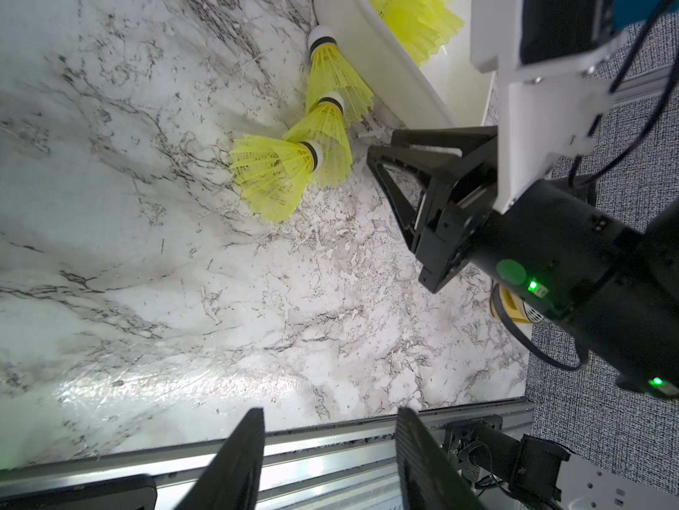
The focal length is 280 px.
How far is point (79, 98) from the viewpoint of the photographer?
0.548 ft

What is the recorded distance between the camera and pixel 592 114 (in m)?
0.124

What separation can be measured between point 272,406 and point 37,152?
0.241m

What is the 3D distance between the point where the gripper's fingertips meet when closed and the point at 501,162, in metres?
0.130

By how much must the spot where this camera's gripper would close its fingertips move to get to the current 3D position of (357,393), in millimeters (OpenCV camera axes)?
(25, 98, 233)

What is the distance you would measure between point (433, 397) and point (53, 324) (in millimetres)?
443

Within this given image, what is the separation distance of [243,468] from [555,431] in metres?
0.870

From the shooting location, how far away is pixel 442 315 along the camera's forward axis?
1.434 ft

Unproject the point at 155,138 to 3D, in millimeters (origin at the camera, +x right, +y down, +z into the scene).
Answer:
(-128, -76, 193)

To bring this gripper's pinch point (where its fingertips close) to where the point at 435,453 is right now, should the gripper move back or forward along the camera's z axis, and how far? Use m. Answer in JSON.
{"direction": "back", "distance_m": 0.021}

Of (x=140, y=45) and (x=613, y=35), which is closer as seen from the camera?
(x=613, y=35)

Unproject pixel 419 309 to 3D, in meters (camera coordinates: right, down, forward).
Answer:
(0.110, 0.071, 0.399)

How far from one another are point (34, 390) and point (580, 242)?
30.5cm

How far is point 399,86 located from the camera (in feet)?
0.981

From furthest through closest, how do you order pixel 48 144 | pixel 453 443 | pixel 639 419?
1. pixel 639 419
2. pixel 453 443
3. pixel 48 144

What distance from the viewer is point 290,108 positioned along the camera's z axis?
0.261m

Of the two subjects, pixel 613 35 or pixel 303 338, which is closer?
pixel 613 35

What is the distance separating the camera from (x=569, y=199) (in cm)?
14.7

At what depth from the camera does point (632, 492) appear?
0.339 meters

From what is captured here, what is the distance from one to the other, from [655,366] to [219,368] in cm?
25.8

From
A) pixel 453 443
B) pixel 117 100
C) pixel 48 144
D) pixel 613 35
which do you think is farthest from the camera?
pixel 453 443

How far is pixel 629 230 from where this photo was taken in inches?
5.32

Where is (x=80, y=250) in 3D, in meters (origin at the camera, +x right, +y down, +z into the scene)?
(-0.162, -0.003, 0.169)

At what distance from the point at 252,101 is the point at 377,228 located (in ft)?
0.592

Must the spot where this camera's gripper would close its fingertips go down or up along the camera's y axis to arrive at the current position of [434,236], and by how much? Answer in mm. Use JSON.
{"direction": "up", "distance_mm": 61}

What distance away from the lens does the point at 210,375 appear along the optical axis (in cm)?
22.1
